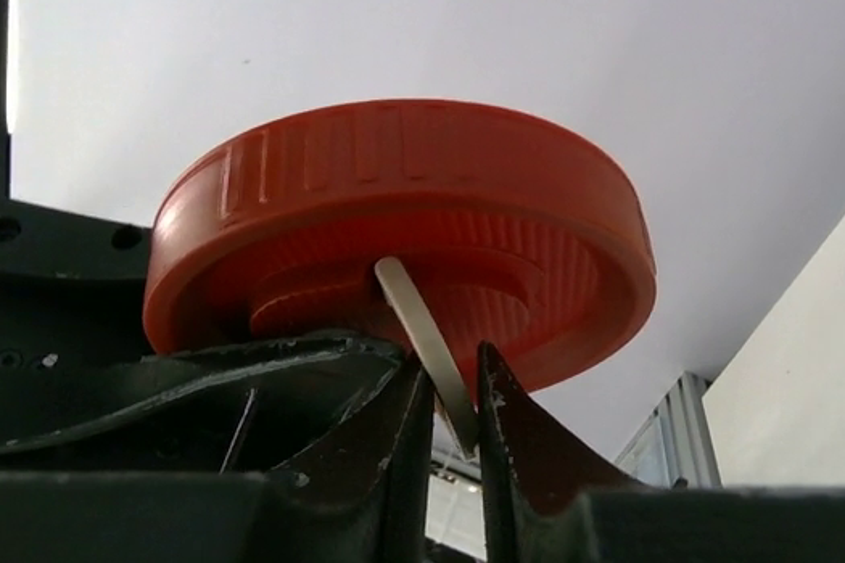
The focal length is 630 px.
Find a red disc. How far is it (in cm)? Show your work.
Position in the image: (242, 267)
Edges: (160, 212), (652, 261)
Apparent size = √((652 − 160)² + (261 − 212)²) = 494 px
True size ≈ 9.4 cm
Distance from the camera = focal length × true size / apparent size = 630 × 9.4 / 494 = 12.0 cm
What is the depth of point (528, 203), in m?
0.101
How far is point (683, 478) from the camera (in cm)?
70.0
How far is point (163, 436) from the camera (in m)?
0.164
